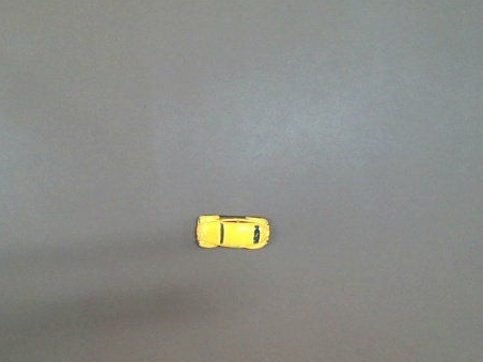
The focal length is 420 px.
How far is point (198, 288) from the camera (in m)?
0.64
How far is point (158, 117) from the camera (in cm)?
60.9
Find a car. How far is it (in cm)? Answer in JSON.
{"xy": [231, 232], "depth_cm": 59.6}
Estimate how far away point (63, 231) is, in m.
0.64
